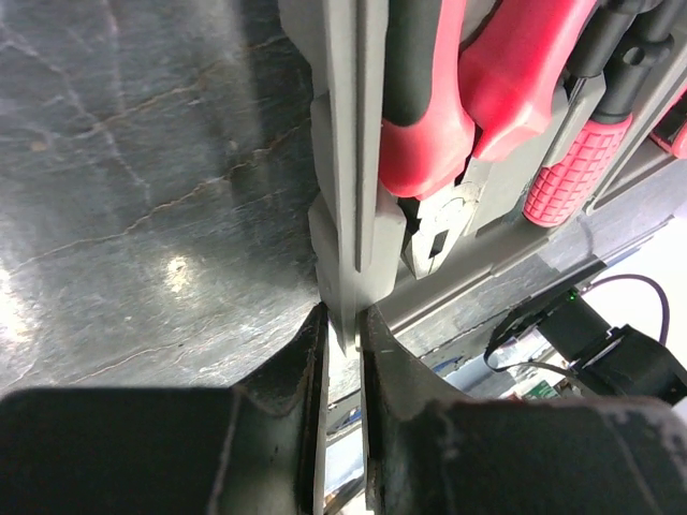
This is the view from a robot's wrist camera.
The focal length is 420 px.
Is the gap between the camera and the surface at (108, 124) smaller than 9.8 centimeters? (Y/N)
Y.

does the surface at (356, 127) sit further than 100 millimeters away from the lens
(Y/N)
N.

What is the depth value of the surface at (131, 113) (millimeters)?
Its depth is about 70 millimeters.

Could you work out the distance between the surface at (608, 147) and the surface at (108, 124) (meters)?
They're about 0.147 meters apart.

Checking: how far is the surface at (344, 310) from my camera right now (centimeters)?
Depth: 12.9 centimeters.

